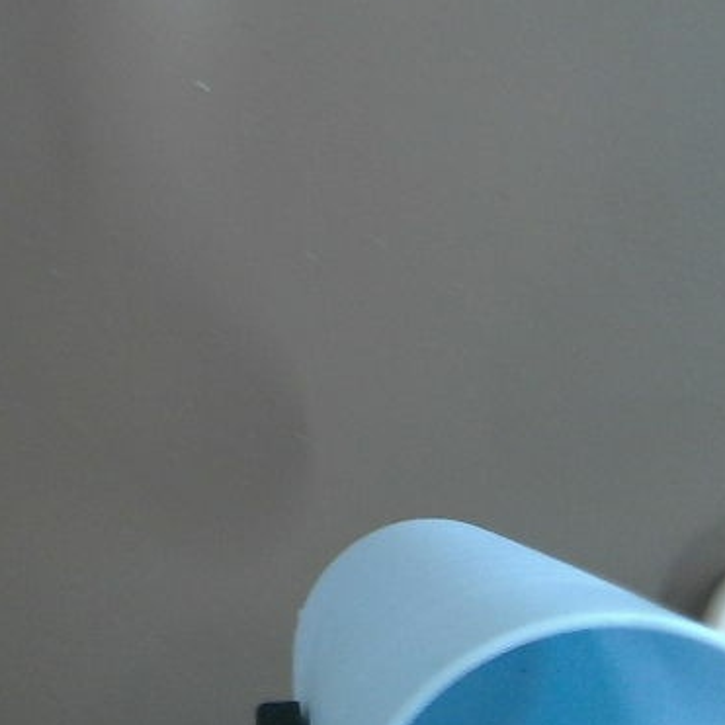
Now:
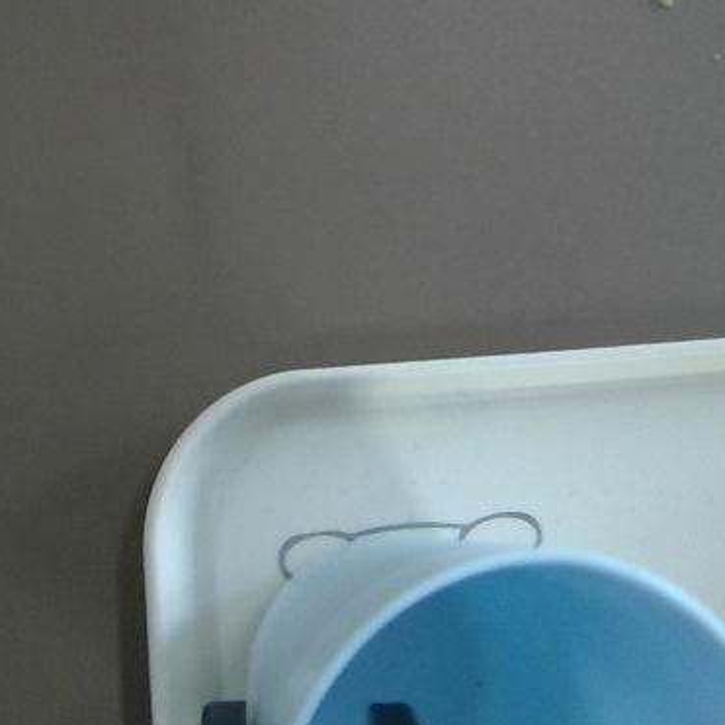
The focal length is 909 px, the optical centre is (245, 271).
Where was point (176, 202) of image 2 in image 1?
[702, 408]
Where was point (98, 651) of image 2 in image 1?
out of view
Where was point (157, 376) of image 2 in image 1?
[696, 542]
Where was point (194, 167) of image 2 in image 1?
[714, 380]
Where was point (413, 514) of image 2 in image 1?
out of view
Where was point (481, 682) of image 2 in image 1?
out of view
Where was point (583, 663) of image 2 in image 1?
out of view
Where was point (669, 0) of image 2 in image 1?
out of view
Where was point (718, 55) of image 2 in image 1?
out of view
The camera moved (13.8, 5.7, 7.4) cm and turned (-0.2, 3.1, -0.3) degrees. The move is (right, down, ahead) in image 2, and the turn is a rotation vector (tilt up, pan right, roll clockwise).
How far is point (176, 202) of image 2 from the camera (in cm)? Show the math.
In image 1: (702, 408)
Lens distortion: small
Without the rotation = (702, 408) rotated by (0.2, -3.1, 0.3) degrees = (641, 404)
Parallax in x = 641 - 176 = 465 px
Pixels from centre = 641 - 245 = 396 px
Depth = (focal length · move right - pixels from centre · move ahead) / parallax = (909 · 13.8 - 396 · 7.4) / 465 = (12544.2 - 2930.4) / 465 = 9613.8 / 465 = 20.7 cm
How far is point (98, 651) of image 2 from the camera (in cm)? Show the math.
In image 1: out of view, so can't triangulate
Estimated depth ≈ 19.6 cm
